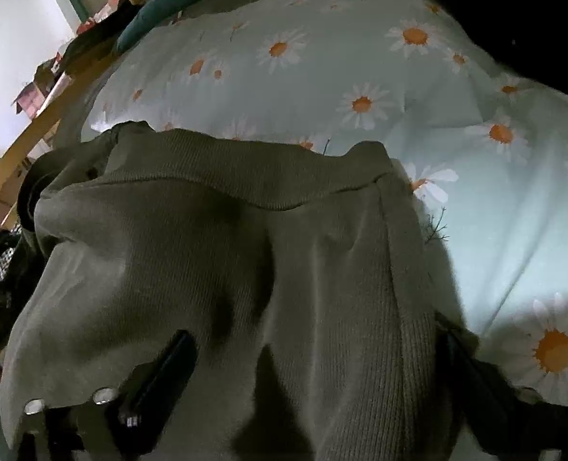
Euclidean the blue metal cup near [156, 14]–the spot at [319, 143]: No blue metal cup in view.
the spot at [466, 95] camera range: 23.1 centimeters.
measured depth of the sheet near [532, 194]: 15.1 centimeters.
